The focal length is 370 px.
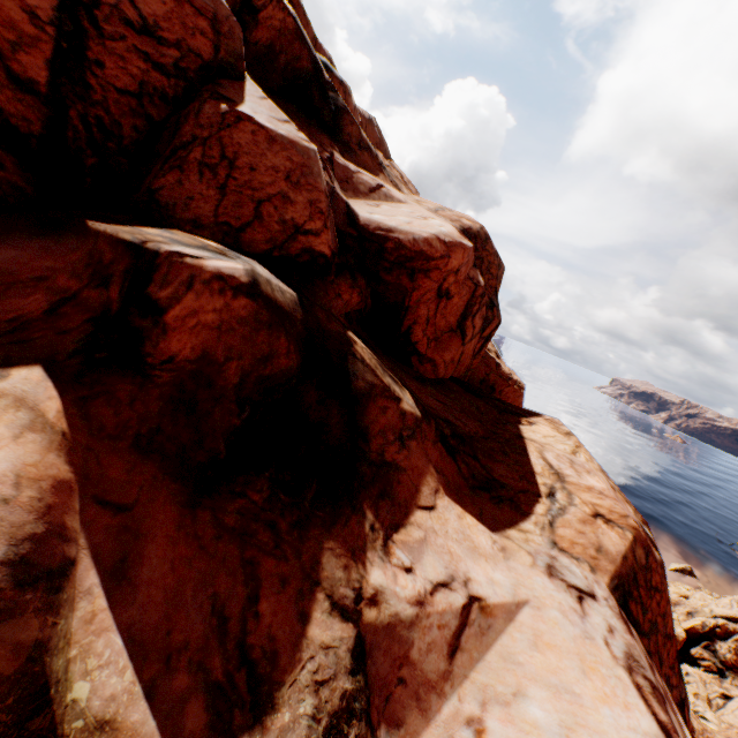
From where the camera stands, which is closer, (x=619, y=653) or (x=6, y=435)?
(x=6, y=435)

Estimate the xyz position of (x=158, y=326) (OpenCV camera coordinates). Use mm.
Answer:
(-3732, -746, 6543)

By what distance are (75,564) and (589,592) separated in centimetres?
1040

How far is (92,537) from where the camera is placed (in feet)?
15.8

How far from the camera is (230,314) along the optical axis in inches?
269

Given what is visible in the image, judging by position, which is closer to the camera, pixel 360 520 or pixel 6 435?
pixel 6 435

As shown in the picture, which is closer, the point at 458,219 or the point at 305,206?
the point at 305,206

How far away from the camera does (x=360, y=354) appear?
32.2ft

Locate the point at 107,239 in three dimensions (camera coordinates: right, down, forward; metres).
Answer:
(-4.54, -2.26, 6.42)

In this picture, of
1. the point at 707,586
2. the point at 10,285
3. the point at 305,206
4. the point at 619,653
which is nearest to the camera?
the point at 10,285

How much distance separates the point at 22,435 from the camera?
4426 mm

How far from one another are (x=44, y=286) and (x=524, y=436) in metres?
14.3

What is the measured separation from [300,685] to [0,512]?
442 centimetres

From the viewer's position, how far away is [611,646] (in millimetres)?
7863

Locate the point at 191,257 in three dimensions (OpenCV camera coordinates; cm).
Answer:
(-296, -186, 617)

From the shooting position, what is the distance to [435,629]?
697 centimetres

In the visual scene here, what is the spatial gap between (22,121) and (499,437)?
53.0 feet

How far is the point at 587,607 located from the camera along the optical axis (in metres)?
8.52

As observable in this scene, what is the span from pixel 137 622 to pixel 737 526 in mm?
98207

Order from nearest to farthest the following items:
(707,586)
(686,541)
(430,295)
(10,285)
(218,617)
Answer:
(218,617)
(10,285)
(430,295)
(707,586)
(686,541)

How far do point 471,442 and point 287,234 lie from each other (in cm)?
858

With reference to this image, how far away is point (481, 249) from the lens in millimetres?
19328

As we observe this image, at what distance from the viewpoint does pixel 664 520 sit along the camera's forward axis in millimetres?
57188
